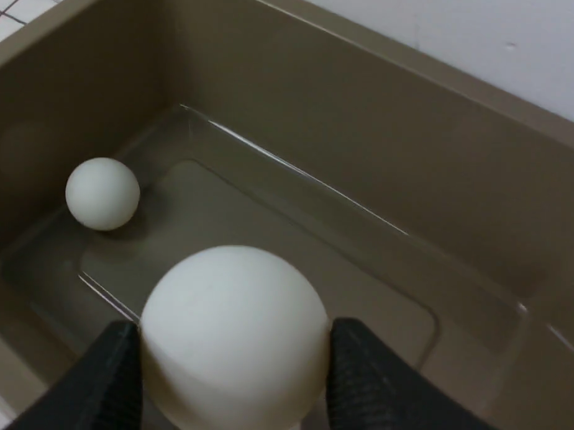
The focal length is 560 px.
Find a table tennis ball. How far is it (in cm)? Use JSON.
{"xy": [235, 325], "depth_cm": 10.3}
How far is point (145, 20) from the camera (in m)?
0.337
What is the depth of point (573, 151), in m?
0.235
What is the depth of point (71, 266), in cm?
30.1
